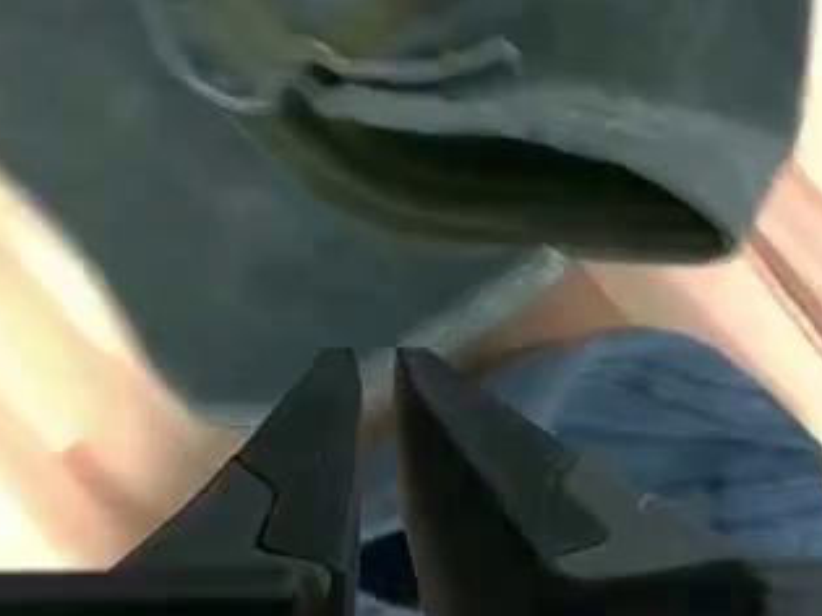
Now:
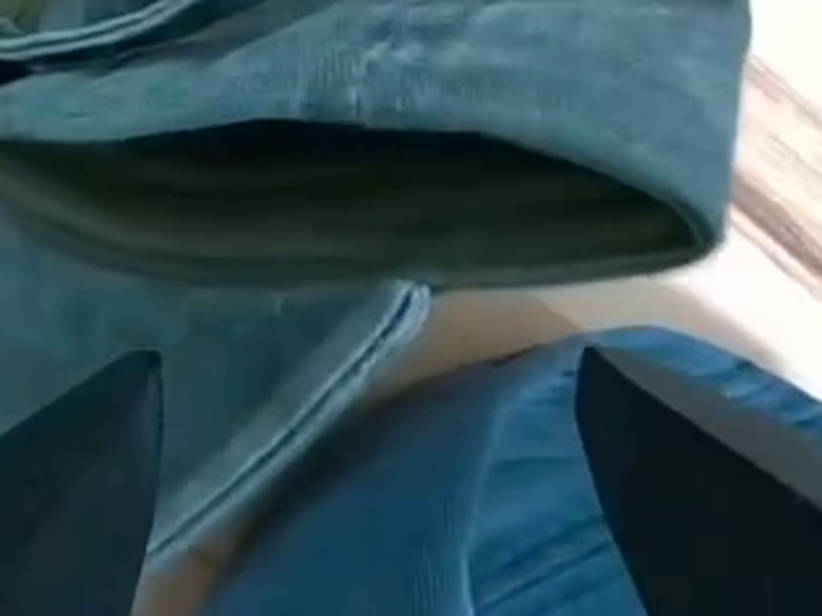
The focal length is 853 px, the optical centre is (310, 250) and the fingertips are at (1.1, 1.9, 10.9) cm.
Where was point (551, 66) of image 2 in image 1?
[665, 141]
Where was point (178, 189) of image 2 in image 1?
[414, 175]
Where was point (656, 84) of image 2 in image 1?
[726, 167]
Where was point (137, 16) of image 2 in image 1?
[428, 67]
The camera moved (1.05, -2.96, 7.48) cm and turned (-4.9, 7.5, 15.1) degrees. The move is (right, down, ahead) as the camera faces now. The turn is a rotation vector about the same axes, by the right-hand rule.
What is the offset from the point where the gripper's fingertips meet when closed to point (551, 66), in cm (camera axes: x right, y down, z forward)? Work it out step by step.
In image 1: (665, 141)
Lens distortion: small
Without the rotation = (665, 141) rotated by (4.9, -7.5, -15.1) degrees = (498, 0)
Disparity in y = 0 − 66 = -66 px
Pixels from centre = 0 − 250 = -250 px
Depth = (focal length × move down − pixels from centre × move ahead) ÷ disparity = (853 × (-2.96) − (-250) × 7.48) ÷ (-66) = (-2524.88 − (-1870)) ÷ (-66) = -654.88 ÷ (-66) = 9.9 cm
Right of the camera = (x − centre x) × depth ÷ focal length = (551 − 310) × 9.9 ÷ 853 = 2.8 cm
Down from the camera = (y − centre y) × depth ÷ focal length = (66 − 250) × 9.9 ÷ 853 = -2.1 cm
Offset = (right, down, depth) − fingertips = (2.8, -2.1, 9.9) − (1.1, 1.9, 10.9) = (1.7, -4.0, -1.0) cm
Is that point where the fingertips would close? no
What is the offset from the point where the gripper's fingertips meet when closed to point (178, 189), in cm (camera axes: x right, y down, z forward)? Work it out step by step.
In image 1: (414, 175)
Lens distortion: small
Without the rotation = (414, 175) rotated by (4.9, -7.5, -15.1) degrees = (271, 92)
Disparity in y = 92 − 189 = -97 px
Pixels from centre = 92 − 250 = -158 px
Depth = (focal length × move down − pixels from centre × move ahead) ÷ disparity = (853 × (-2.96) − (-158) × 7.48) ÷ (-97) = (-2524.88 − (-1181.84)) ÷ (-97) = -1343.04 ÷ (-97) = 13.8 cm
Right of the camera = (x − centre x) × depth ÷ focal length = (178 − 310) × 13.8 ÷ 853 = -2.1 cm
Down from the camera = (y − centre y) × depth ÷ focal length = (189 − 250) × 13.8 ÷ 853 = -1.0 cm
Offset = (right, down, depth) − fingertips = (-2.1, -1.0, 13.8) − (1.1, 1.9, 10.9) = (-3.2, -2.9, 2.9) cm
Is that point where the fingertips would close? no
